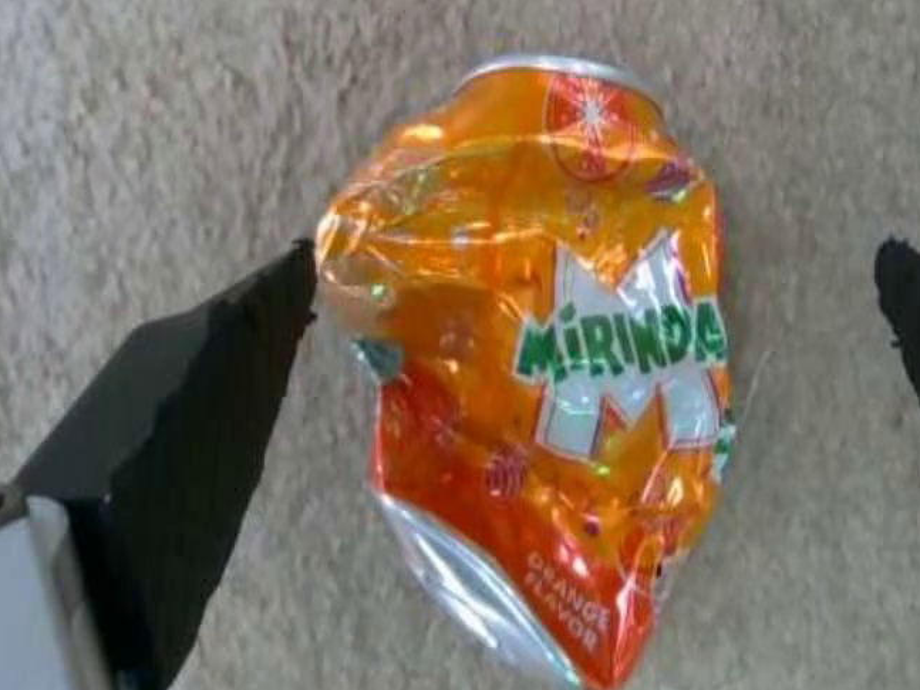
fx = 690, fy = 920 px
The crushed orange Mirinda can width (m)? A rough figure will do. Leave out the unit.
0.07

